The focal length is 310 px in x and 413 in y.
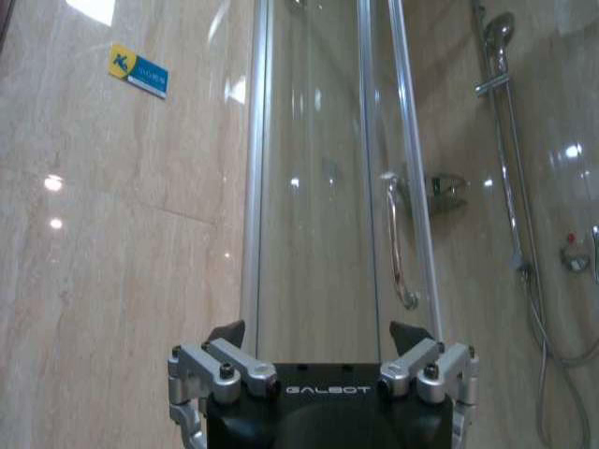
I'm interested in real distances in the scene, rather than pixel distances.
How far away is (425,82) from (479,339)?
0.93 metres

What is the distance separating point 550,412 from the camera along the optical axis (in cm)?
92.0

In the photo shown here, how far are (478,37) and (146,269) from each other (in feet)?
4.77

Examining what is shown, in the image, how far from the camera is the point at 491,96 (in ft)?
3.97

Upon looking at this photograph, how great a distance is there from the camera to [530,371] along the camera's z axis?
0.97m

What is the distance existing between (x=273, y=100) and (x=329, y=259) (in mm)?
462

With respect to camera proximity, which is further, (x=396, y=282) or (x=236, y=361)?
(x=396, y=282)

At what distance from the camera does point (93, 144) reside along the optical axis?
621 mm

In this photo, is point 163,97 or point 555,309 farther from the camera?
point 555,309

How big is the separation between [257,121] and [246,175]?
0.423ft

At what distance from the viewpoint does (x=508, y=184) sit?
111.0 cm

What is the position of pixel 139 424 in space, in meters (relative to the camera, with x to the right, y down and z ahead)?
(-0.311, 0.280, 0.576)

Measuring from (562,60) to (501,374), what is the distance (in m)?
0.86

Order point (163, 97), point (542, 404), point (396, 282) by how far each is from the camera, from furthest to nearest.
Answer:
point (542, 404)
point (163, 97)
point (396, 282)

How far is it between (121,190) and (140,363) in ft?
0.89

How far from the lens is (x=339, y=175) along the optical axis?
1.981 feet

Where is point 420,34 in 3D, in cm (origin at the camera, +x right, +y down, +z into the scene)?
(61.3, -75.8, 157.3)

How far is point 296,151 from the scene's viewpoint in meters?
0.73

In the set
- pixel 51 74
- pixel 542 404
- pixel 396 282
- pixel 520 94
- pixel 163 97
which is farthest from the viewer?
pixel 520 94

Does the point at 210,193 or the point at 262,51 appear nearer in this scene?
the point at 210,193

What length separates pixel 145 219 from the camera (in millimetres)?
656

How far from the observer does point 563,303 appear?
37.03 inches

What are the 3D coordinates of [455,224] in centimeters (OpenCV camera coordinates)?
(63.2, -1.2, 125.6)
